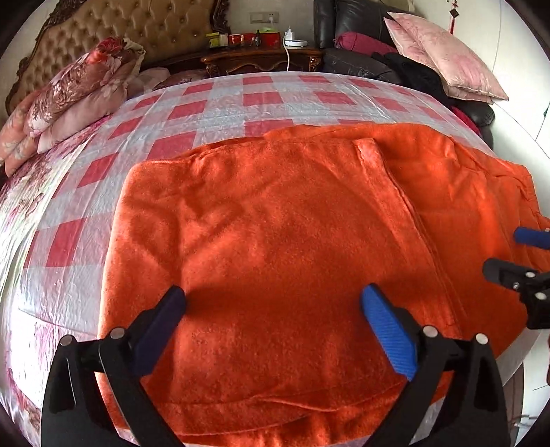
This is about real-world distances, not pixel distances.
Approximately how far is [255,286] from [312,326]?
3.5 centimetres

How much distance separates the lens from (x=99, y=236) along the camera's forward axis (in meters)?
0.148

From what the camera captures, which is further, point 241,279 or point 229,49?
point 229,49

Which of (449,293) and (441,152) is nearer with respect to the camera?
(449,293)

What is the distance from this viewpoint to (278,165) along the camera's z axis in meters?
0.156

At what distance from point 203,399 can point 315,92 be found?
39.4 centimetres

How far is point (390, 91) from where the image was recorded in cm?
36.2

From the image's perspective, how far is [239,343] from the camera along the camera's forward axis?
0.295 ft

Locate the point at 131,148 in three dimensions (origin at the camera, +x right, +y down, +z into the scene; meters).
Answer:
(-0.187, -0.100, 0.229)

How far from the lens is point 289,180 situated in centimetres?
15.0

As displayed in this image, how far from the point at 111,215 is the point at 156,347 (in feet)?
0.497

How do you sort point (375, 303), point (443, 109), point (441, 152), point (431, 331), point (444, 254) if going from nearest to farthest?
point (431, 331)
point (375, 303)
point (444, 254)
point (441, 152)
point (443, 109)

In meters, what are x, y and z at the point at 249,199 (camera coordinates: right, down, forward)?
(-0.016, -0.016, 0.142)

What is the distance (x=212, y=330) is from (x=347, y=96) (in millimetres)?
369

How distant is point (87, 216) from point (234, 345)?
20.1cm

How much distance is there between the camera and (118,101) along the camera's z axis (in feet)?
2.274

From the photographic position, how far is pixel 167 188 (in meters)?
0.146

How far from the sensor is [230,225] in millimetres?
130

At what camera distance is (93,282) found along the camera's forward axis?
124mm

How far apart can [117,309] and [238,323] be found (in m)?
0.072

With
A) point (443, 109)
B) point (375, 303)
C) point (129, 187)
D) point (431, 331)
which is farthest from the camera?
point (443, 109)

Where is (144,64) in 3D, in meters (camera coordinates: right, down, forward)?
(-0.799, -0.986, 0.894)

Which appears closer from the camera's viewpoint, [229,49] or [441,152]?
[441,152]
